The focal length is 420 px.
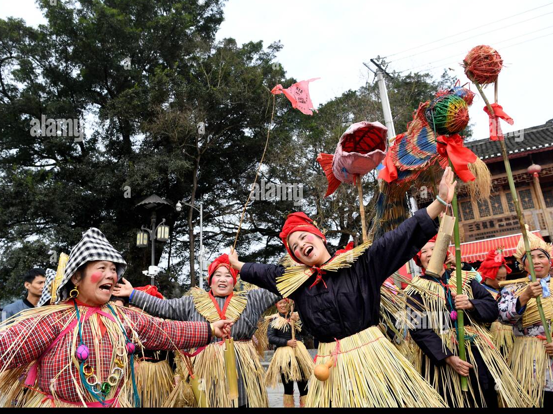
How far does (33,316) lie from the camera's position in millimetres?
2010

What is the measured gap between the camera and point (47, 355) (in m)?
2.00

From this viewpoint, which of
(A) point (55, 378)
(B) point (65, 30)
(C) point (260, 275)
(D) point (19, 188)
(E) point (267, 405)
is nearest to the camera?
(A) point (55, 378)

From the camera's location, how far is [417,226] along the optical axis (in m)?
2.06

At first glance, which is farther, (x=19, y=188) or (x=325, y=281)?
(x=19, y=188)

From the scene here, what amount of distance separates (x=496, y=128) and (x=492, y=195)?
48.0 feet

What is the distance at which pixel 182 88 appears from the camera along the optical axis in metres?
16.0

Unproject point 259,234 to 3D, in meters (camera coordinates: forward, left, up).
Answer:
(18.10, 0.75, -1.18)

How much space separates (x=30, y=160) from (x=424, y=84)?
17.2 metres

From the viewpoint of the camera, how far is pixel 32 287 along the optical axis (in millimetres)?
4085

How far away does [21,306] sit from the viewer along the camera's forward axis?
168 inches

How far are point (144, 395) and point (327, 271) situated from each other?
8.00ft

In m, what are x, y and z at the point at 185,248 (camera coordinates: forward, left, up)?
(18.37, 3.98, -1.85)

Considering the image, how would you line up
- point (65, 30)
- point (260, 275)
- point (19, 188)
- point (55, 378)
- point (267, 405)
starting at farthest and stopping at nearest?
point (65, 30) > point (19, 188) > point (267, 405) > point (260, 275) > point (55, 378)

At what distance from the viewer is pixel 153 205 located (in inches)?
436

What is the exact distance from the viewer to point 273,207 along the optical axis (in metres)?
16.9

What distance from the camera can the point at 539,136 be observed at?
16.4 m

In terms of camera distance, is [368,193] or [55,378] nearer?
[55,378]

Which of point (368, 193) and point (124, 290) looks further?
point (368, 193)

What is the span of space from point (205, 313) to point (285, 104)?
49.3 ft

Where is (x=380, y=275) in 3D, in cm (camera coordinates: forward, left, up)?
(217, -54, -36)

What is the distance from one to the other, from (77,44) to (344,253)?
18.9 metres
